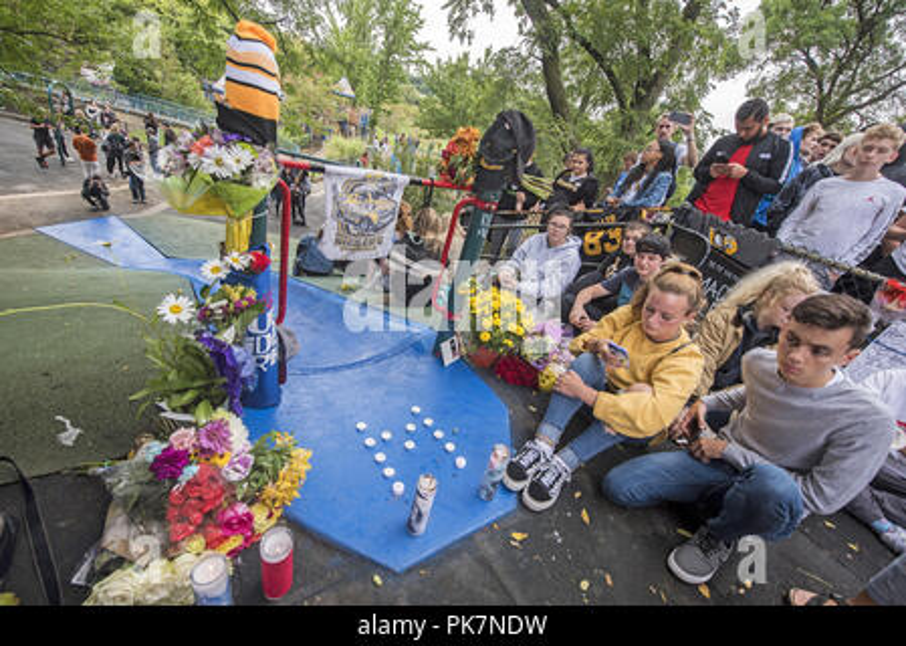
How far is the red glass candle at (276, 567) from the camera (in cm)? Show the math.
Endpoints: (276, 526), (276, 600)
True size ≈ 29.8 cm
Size in pixels = 600 - 526 = 74 px
Focal length ≈ 380 px
Depth = focal length × true size / size in pixels = 380 × 29.8 / 74 = 153.0 cm
